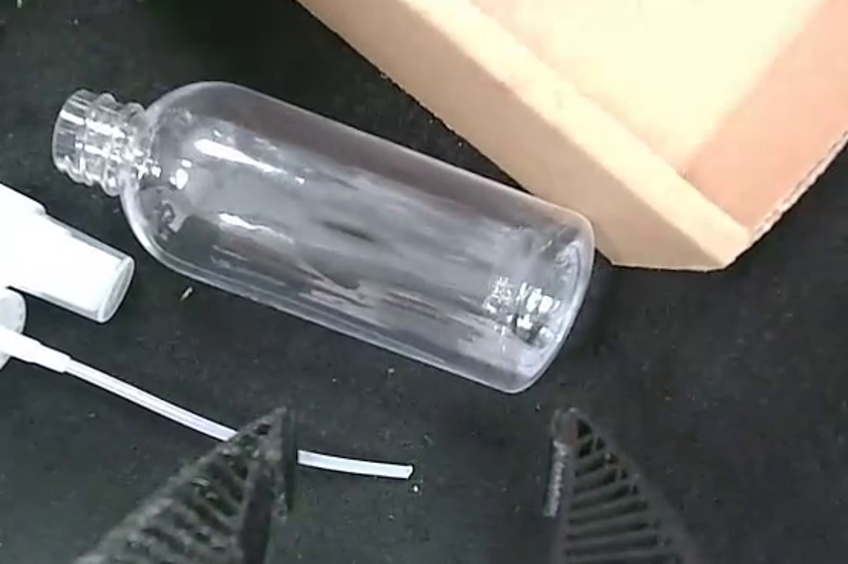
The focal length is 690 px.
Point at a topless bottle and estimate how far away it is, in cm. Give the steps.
Position in the image: (344, 230)
Endpoints: (55, 122), (577, 317)
Span in the image = √((577 − 55)² + (317 − 122)²) = 557 px
Real span ≈ 11.3 cm
Depth = focal length × real span / span in the image = 690 × 11.3 / 557 = 14.0 cm
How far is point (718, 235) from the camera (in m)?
0.120
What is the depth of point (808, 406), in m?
0.177
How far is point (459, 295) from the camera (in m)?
0.138
